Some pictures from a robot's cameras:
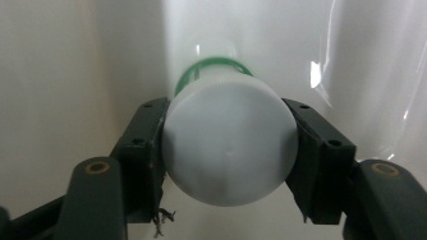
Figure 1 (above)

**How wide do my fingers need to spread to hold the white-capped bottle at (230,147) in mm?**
41 mm

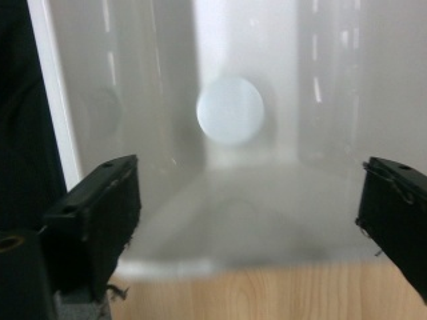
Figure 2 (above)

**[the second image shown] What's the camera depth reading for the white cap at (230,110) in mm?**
227 mm

